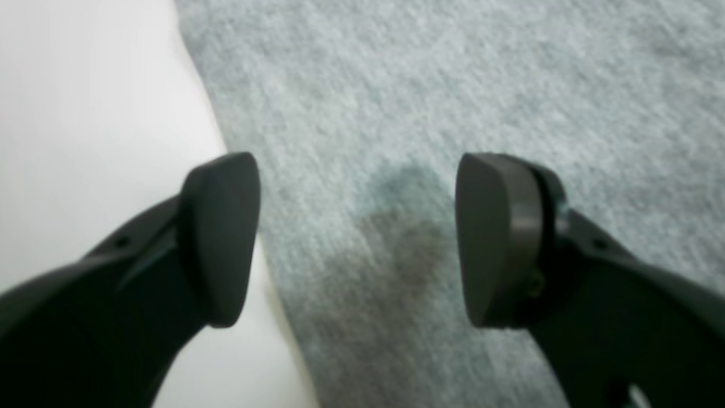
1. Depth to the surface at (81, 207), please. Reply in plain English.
The camera is 18.0 centimeters from the surface at (81, 207).
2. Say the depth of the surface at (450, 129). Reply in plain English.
It's about 14.0 centimeters away.
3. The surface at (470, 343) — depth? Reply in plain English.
Close to 12.5 centimeters.
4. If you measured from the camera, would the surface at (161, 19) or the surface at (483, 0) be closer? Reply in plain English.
Looks like the surface at (483, 0).
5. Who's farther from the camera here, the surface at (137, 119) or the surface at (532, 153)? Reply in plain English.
The more distant is the surface at (137, 119).
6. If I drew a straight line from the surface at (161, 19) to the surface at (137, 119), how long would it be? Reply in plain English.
approx 4.9 centimeters
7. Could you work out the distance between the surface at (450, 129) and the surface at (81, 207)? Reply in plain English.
Looks like 16.1 centimeters.
